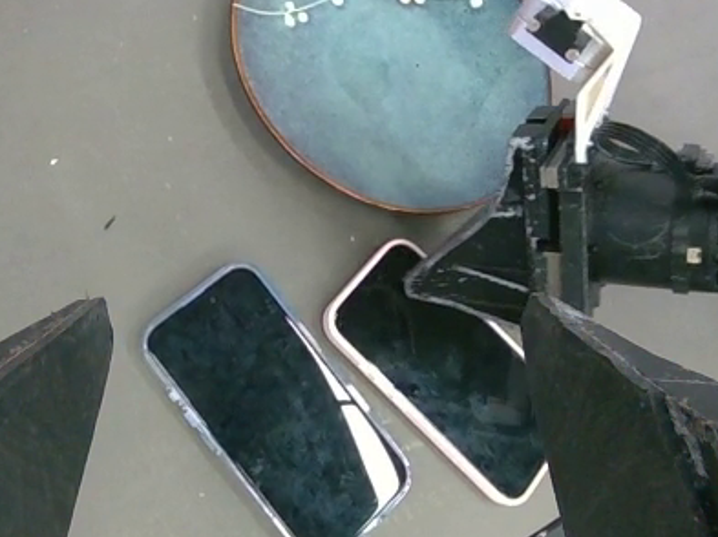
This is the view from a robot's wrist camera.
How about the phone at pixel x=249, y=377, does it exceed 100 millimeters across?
nope
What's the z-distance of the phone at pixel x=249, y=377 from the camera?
36.0 centimeters.
